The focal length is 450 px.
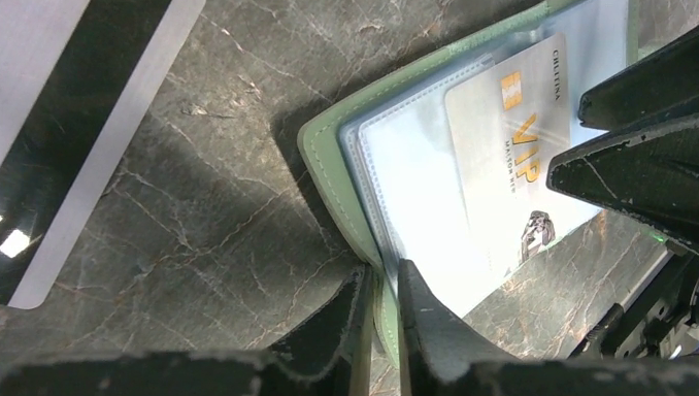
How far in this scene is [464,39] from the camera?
5.72 inches

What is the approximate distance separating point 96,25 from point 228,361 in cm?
9.4

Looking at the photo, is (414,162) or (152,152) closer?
(152,152)

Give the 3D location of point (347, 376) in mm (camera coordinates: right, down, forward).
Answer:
(0, 26, 63)

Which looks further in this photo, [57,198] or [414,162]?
[414,162]

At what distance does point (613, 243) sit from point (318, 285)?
179 mm

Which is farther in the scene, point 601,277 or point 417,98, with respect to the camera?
point 601,277

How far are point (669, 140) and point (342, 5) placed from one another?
98 millimetres

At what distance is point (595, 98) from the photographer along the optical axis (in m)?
0.163

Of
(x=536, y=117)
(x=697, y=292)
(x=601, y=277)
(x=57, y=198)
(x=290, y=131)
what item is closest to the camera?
(x=57, y=198)

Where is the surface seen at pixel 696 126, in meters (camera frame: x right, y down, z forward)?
(0.089, -0.019, 0.106)

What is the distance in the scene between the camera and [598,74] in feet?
0.570

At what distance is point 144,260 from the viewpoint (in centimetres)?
11.9

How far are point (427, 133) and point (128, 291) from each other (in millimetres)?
95

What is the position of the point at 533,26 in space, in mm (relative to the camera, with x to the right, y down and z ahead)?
(64, -60, 151)

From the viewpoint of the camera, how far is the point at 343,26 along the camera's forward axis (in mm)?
127

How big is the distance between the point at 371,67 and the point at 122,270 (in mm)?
88

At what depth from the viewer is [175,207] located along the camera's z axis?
119 mm

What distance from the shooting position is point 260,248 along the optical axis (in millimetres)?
133

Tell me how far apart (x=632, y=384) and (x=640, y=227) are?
0.851 ft

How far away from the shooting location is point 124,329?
0.121m

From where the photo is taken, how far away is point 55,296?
11.2 centimetres

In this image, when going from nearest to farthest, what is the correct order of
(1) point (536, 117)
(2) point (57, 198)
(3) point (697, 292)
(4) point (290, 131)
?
(2) point (57, 198), (4) point (290, 131), (1) point (536, 117), (3) point (697, 292)
